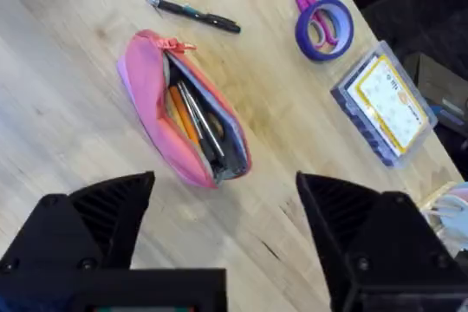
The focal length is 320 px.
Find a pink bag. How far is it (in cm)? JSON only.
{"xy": [153, 57], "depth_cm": 36.7}
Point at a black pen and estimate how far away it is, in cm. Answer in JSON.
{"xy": [213, 20], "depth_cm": 47.3}
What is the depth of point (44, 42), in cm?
40.1
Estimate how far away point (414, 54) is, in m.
1.716
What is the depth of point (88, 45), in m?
0.419
